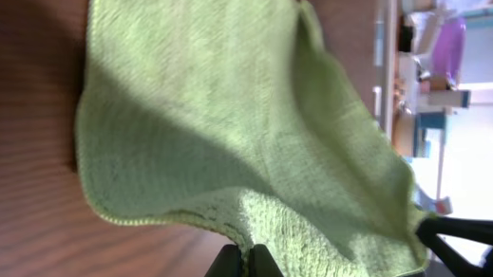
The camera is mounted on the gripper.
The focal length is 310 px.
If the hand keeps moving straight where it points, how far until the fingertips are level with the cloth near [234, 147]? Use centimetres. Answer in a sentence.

The remaining forward travel before the fingers are even with the cloth near [234, 147] is 13.9 centimetres.

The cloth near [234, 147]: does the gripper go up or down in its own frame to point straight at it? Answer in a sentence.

In the end effector's frame, pointing straight at the cloth near [234, 147] requires the gripper to move down.

